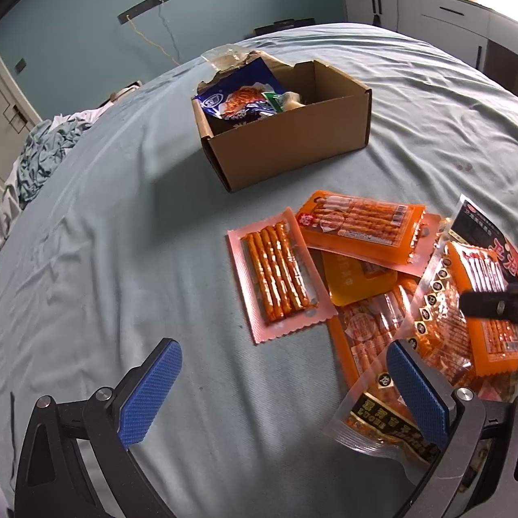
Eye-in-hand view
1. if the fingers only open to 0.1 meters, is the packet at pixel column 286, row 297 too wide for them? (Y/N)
N.
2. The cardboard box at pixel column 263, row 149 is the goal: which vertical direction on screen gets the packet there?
Up.
